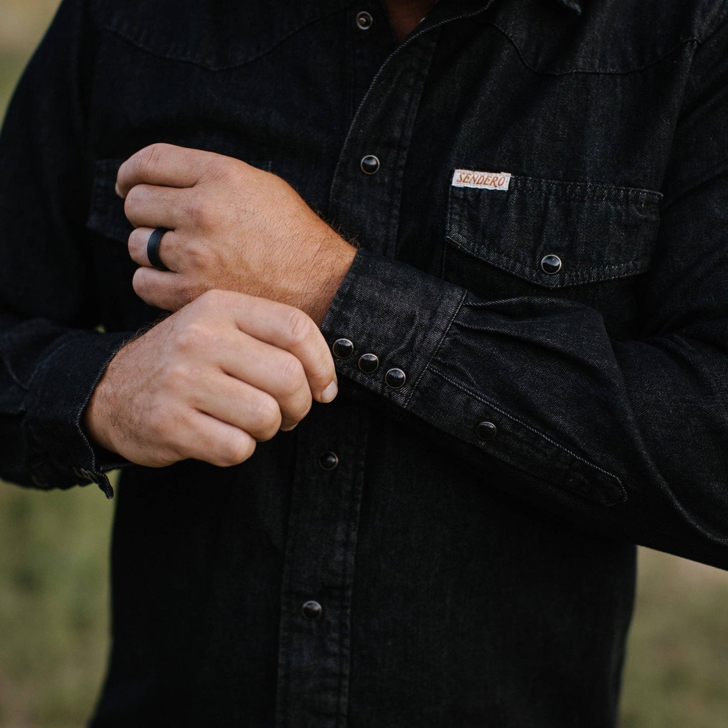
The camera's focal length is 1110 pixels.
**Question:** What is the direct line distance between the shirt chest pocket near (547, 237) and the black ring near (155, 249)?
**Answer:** 22.6 cm

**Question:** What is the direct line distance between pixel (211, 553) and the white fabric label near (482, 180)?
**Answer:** 28.4 cm

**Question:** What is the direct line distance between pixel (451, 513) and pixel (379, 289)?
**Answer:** 14.7 cm

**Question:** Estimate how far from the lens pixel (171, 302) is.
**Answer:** 63.5 cm

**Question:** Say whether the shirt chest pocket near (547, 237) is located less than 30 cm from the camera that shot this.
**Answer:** no

